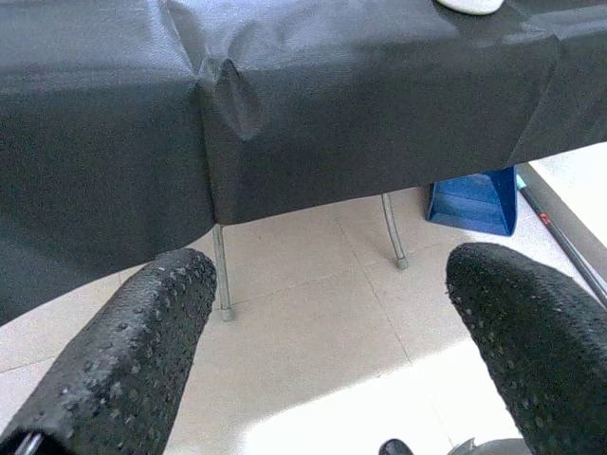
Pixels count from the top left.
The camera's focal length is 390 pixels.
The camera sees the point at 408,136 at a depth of 31.0 cm.
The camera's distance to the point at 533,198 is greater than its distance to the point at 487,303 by 105.6 cm.
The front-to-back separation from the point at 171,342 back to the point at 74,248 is 21.0 cm.
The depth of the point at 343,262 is 94.1 cm.
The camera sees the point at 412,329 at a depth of 86.9 cm.
